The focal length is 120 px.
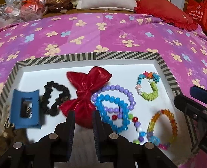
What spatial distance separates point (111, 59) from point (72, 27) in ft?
0.806

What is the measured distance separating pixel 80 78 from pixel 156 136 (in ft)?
0.545

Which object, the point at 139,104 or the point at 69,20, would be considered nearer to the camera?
the point at 139,104

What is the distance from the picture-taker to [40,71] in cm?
23.7

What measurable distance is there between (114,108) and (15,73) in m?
0.217

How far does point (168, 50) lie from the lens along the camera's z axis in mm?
331

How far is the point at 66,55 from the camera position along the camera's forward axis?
22.5 centimetres

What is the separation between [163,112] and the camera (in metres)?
0.193

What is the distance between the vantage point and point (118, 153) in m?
0.065

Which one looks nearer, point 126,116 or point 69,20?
point 126,116

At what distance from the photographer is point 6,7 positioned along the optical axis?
47.1 cm

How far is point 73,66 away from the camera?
24.5 cm

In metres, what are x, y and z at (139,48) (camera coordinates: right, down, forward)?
(0.107, -0.102, 0.317)

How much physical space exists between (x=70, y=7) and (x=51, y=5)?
12.9 centimetres

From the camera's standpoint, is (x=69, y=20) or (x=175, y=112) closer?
(x=175, y=112)

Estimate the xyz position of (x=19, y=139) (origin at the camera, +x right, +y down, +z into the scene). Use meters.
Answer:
(-0.117, 0.082, 0.123)

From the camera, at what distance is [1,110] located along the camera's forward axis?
0.145 m
